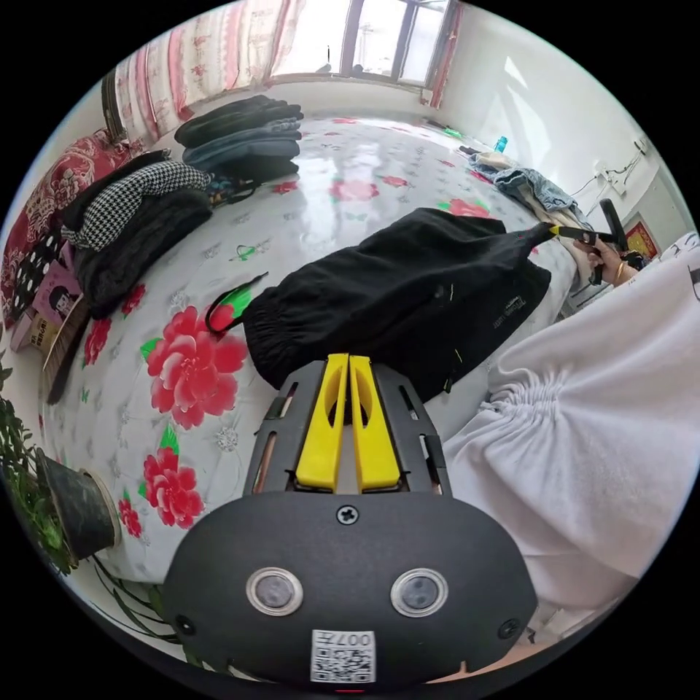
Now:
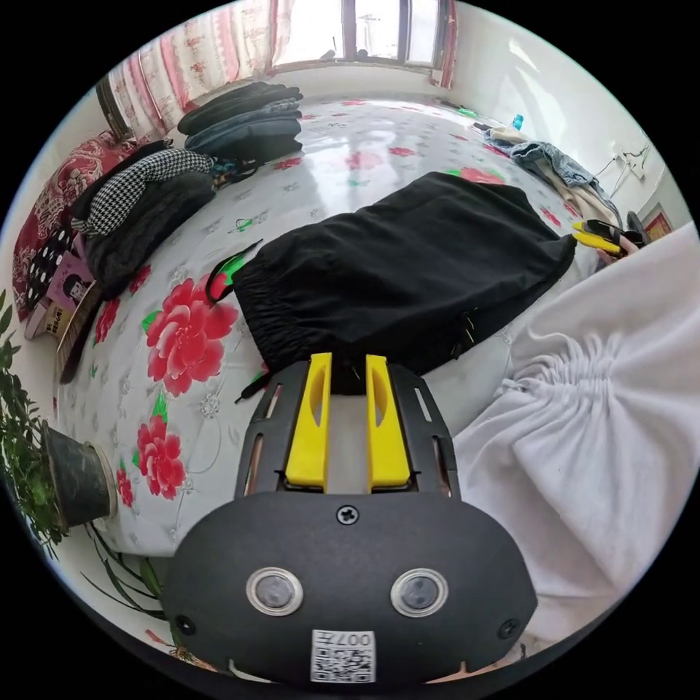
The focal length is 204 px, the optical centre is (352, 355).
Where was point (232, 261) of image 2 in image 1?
[237, 292]
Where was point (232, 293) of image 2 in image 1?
[239, 326]
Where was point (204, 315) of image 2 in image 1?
[212, 347]
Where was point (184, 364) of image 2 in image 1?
[193, 396]
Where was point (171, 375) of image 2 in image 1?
[180, 407]
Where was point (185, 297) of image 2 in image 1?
[189, 326]
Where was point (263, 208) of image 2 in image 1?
[264, 236]
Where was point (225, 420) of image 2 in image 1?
[245, 452]
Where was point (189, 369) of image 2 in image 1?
[200, 402]
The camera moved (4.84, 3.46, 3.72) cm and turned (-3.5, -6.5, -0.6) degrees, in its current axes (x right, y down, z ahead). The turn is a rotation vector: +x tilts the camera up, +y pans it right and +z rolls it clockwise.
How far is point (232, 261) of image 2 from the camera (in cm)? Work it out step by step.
Match in image 1: (237, 292)
Lens distortion: too large to triangulate
Estimated depth ≈ 32.6 cm
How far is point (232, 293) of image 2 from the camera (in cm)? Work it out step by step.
Match in image 1: (239, 326)
Lens distortion: too large to triangulate
Estimated depth ≈ 30.3 cm
